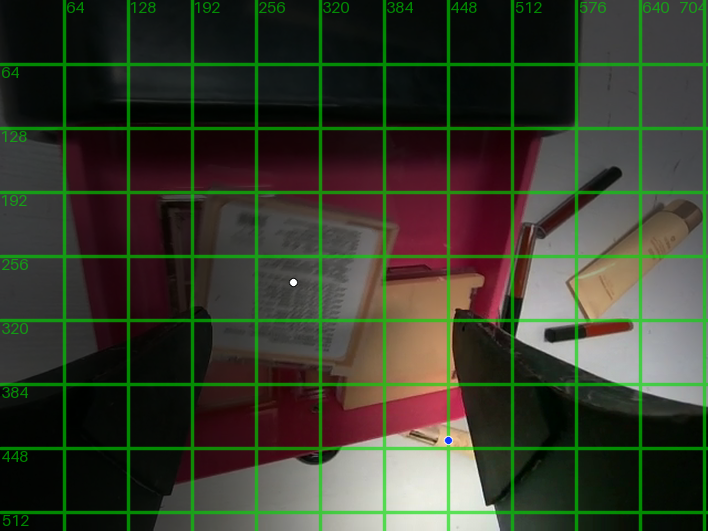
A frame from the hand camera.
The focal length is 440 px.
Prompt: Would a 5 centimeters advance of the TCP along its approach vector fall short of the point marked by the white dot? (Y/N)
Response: N

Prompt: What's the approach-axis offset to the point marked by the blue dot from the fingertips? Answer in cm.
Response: 4.2 centimeters

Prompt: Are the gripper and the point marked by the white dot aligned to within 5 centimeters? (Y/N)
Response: Y

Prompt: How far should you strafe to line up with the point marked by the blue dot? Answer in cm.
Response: right 9.4 centimeters

